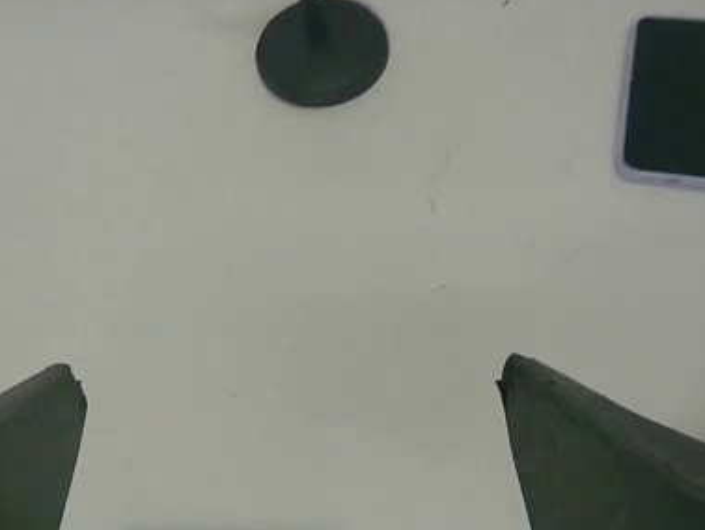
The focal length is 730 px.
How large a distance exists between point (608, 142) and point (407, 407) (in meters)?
0.248

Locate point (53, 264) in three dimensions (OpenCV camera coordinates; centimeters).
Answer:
(-23.5, -0.1, 55.5)

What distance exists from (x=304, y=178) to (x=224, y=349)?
0.490 ft

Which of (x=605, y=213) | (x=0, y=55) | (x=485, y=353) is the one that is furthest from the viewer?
(x=0, y=55)

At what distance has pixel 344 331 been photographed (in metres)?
0.504

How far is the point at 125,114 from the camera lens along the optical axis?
0.616m

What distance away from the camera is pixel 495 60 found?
59.7 cm

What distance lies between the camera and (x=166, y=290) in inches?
21.00

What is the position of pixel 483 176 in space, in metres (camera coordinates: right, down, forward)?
(0.096, -0.065, 0.549)

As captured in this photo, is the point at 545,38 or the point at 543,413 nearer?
the point at 543,413

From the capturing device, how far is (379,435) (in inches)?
18.41

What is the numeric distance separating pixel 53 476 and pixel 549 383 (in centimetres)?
8.9

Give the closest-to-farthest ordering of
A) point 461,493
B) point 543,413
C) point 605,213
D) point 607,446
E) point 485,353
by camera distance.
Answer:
point 607,446 < point 543,413 < point 461,493 < point 485,353 < point 605,213

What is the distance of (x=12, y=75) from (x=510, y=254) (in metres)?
0.476

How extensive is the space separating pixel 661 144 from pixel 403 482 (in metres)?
0.299

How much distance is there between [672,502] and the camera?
0.277ft

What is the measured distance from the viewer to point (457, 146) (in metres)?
0.564

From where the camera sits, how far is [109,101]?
0.625m

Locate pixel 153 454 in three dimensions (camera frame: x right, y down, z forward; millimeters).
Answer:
(-134, 127, 477)

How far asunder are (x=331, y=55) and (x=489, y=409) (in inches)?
12.36

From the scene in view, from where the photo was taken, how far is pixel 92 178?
58.8 cm

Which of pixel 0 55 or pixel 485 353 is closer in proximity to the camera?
pixel 485 353
